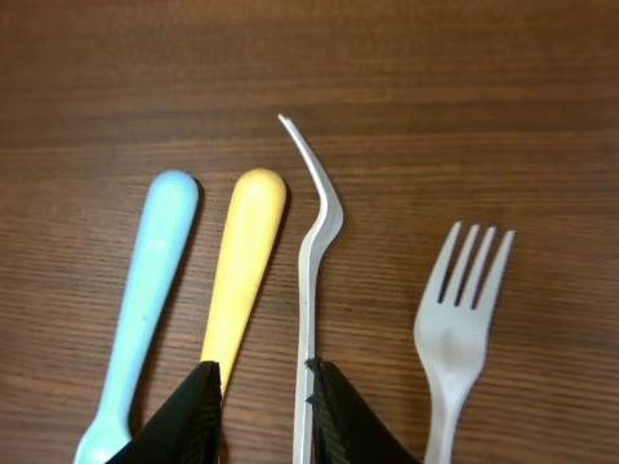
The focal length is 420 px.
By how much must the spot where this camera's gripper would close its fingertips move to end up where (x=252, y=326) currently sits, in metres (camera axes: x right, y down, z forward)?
(-0.014, 0.005, 0.075)

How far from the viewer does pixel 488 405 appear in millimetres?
164

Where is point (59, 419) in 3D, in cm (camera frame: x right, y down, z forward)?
(-10.4, 7.8, 16.4)

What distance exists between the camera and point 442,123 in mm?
183

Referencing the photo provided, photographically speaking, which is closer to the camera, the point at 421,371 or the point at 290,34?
the point at 421,371

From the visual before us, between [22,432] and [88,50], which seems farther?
[88,50]

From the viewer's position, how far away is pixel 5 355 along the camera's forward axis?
168 mm

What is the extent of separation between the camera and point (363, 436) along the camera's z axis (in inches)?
2.45

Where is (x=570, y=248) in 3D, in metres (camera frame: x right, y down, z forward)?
(0.102, 0.006, 0.174)

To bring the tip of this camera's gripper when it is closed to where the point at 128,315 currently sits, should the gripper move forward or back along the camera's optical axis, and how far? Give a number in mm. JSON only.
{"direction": "forward", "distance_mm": 65}

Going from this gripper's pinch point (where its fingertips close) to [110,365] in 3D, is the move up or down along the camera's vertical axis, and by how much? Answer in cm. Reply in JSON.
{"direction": "down", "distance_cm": 1.9}

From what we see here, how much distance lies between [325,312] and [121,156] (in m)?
0.114

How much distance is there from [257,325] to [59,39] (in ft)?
0.556

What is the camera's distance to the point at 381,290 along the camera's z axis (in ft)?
0.563

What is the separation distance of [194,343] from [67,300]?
0.060 m

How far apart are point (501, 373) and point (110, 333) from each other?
15.8 centimetres

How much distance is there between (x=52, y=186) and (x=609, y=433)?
24.7 cm

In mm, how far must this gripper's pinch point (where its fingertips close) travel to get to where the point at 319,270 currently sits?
82

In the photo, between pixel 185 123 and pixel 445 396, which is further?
pixel 185 123

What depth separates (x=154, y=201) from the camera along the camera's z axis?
17.0 centimetres

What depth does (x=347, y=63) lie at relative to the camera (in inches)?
7.44

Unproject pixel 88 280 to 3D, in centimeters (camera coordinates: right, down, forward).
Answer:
(-9.7, 2.1, 17.4)

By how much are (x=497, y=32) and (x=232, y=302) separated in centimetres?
16.3

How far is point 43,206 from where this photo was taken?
180mm

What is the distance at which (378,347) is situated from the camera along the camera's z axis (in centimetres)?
16.8
